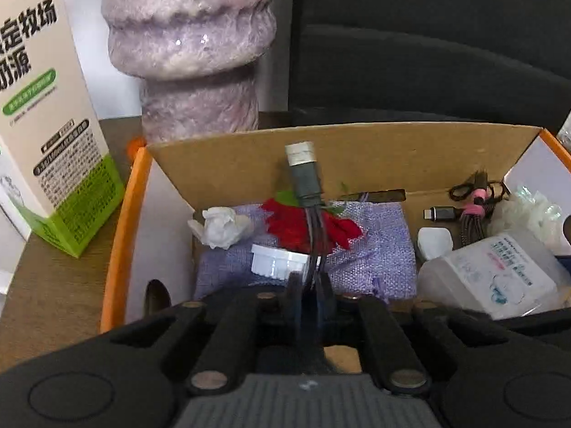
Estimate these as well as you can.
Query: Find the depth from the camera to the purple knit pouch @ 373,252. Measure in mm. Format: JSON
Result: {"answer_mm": 196}
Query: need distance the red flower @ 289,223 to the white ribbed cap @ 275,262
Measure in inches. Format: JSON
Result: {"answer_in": 1.2}
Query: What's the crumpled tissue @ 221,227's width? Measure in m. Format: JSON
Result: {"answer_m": 0.031}
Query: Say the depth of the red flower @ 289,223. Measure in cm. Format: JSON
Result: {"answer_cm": 19.9}
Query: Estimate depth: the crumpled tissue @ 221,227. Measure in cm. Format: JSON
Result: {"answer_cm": 19.2}
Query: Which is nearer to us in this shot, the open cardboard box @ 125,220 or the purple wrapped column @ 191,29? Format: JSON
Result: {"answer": "open cardboard box"}
